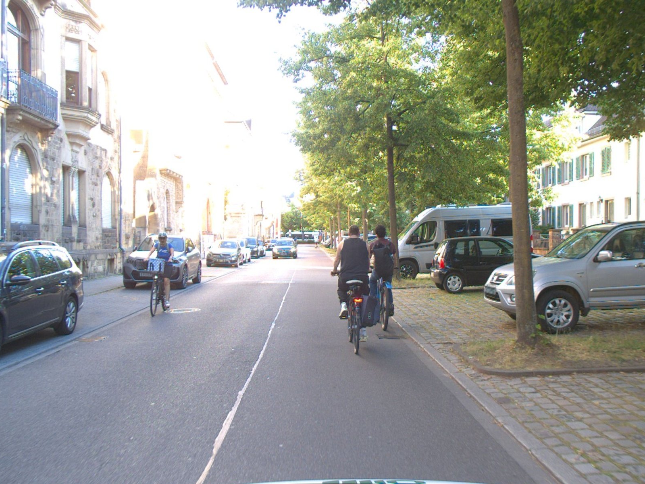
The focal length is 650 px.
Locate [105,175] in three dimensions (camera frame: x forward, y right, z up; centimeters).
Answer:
(2507, -830, 242)

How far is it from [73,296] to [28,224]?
8789mm

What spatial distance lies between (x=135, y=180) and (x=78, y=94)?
12940 millimetres

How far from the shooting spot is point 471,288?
17.9 meters

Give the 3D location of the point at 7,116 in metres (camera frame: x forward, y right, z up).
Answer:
(16.95, -8.10, 3.08)

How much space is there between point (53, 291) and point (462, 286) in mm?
10683

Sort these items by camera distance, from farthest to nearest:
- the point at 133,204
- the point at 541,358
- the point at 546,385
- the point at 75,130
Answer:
the point at 133,204 → the point at 75,130 → the point at 541,358 → the point at 546,385

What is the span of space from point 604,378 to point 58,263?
8427 mm

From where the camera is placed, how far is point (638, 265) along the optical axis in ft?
33.1

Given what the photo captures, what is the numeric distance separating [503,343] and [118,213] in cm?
2144

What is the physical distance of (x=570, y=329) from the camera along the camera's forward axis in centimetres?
939

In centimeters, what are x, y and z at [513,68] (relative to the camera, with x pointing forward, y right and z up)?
(811, 241, 207)

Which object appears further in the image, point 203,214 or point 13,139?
point 203,214

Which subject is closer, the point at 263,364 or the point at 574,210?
the point at 263,364

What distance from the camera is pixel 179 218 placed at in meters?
39.2

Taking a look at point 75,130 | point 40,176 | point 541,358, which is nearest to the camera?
point 541,358

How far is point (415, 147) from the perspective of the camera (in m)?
18.9

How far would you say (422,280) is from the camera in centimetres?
2068

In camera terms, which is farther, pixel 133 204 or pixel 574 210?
pixel 574 210

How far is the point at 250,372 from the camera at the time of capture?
7643 millimetres

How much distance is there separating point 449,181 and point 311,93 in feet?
17.6

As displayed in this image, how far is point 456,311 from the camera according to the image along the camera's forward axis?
13.2 m

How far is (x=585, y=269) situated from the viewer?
10.1 meters
